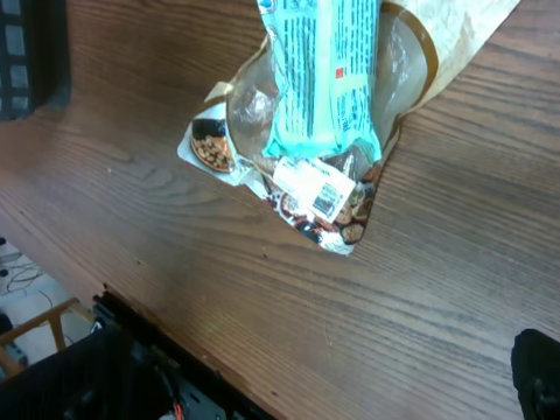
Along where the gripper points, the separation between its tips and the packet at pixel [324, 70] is 132 mm.
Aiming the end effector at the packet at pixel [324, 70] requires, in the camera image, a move up.
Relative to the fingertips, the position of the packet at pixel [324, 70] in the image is higher.
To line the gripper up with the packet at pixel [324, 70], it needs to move 4 mm left.
